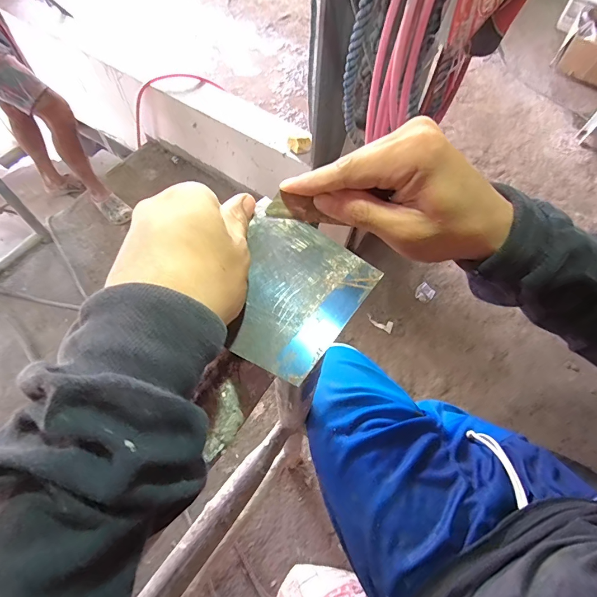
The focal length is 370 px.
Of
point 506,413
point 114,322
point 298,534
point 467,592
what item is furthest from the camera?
point 506,413

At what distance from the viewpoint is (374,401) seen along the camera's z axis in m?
0.522

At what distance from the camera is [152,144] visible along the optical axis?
6.066ft

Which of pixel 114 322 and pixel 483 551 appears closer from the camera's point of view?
pixel 114 322

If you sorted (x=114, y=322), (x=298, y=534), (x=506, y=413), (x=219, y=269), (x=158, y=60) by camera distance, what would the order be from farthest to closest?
(x=158, y=60)
(x=506, y=413)
(x=298, y=534)
(x=219, y=269)
(x=114, y=322)

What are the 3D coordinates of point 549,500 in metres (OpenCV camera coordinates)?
(0.297, 0.239, 0.444)

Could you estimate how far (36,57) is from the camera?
5.856ft

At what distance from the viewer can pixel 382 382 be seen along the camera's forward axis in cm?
54.4

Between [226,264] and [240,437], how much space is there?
122.9 centimetres

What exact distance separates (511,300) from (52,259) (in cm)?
173.6

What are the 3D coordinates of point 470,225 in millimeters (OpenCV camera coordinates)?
(97, -42, 210)

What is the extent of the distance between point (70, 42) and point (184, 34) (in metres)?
0.671

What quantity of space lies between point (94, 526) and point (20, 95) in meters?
1.623

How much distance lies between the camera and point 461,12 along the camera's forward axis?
685 mm

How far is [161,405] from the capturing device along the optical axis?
132mm

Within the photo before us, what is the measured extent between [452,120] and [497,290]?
2210mm

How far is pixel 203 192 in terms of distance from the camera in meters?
0.186

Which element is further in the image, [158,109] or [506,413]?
[158,109]

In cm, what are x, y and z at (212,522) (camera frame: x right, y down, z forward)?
(-12.4, 32.2, 53.5)

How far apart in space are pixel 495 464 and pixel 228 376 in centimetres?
45.2

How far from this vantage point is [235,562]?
112.4cm

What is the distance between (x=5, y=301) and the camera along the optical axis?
1.421m

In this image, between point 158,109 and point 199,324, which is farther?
point 158,109
